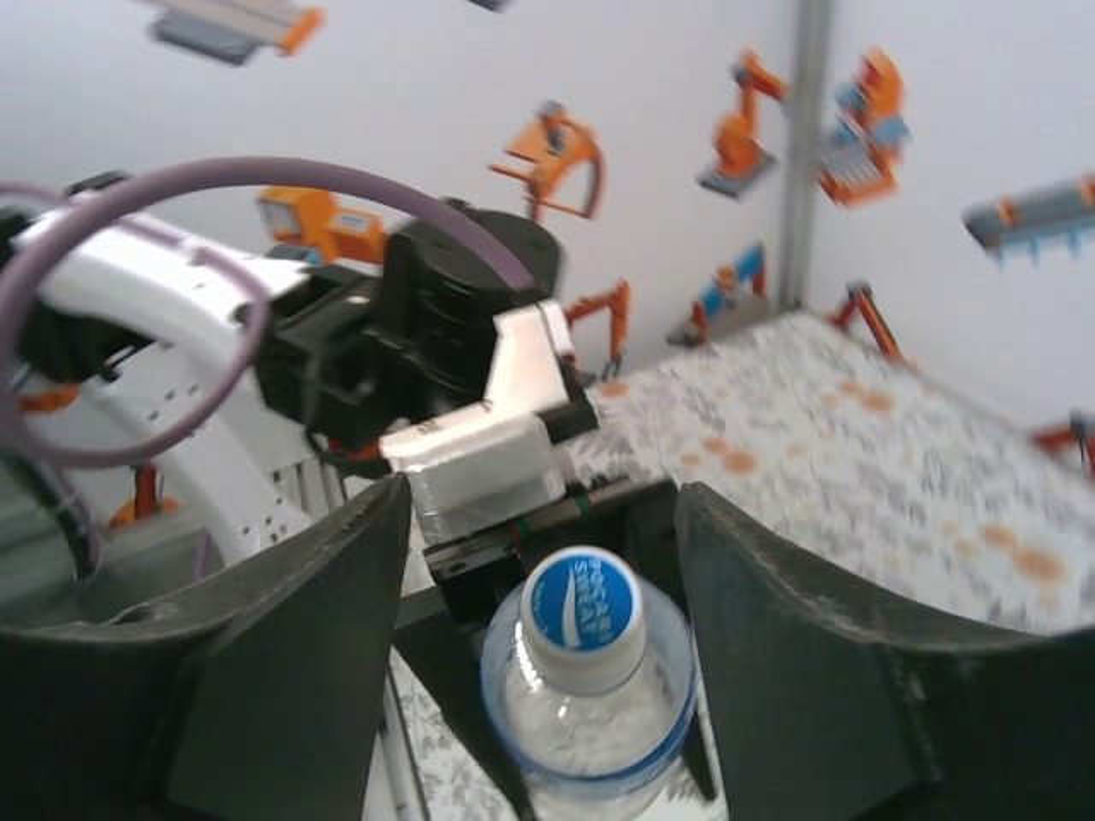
(1) Grasp planning: width of the white bottle cap, in centimeters? Roughly is fine.
Solution: 3
(2) From the camera, how far is the white bottle cap, in centimeters? Roughly is fine.
Solution: 16
